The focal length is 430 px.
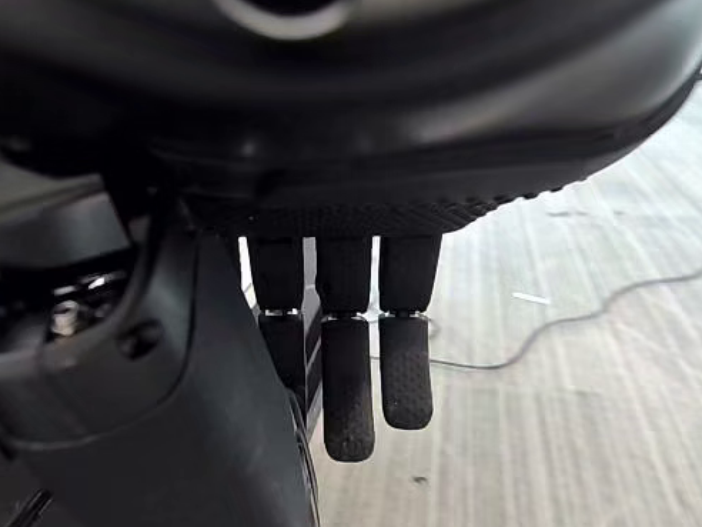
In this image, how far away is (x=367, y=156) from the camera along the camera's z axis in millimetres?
59

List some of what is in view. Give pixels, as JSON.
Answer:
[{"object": "grey striped floor", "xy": [602, 402]}]

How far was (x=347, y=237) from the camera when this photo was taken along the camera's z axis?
116 millimetres

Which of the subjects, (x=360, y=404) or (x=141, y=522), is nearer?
(x=141, y=522)

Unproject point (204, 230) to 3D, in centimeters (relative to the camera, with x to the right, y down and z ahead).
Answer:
(-2.4, -0.5, 6.9)

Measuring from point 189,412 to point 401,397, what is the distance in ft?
0.29

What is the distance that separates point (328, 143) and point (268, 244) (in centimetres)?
7.6

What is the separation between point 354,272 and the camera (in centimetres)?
13.5

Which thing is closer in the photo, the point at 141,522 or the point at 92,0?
the point at 92,0

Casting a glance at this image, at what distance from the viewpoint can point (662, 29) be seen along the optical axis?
2.07 inches

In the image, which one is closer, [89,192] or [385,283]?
[89,192]

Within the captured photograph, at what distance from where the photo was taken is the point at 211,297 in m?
0.07

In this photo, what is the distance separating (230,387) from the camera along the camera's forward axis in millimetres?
66

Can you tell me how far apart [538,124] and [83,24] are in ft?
0.18

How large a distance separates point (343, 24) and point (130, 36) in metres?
0.02

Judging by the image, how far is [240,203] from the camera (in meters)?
0.07

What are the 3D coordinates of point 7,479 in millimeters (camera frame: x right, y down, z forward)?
(-109, 68, 125)

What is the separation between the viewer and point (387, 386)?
0.14m
